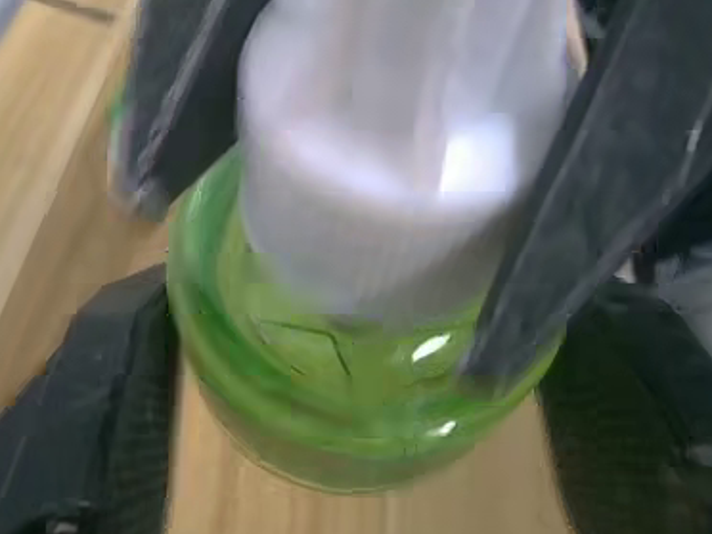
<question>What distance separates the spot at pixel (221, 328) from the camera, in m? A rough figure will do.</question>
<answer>Estimated at 0.07 meters.</answer>
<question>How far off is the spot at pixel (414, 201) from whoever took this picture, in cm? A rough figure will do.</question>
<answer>Approximately 6 centimeters.</answer>
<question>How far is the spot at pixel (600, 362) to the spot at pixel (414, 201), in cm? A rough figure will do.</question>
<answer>About 3 centimeters, straight-line.</answer>
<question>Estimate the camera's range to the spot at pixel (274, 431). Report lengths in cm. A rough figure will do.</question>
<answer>The depth is 7 centimeters.</answer>
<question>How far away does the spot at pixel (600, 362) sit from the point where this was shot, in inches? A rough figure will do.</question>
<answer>It's about 3 inches away.</answer>
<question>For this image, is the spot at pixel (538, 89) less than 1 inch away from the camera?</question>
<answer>no</answer>
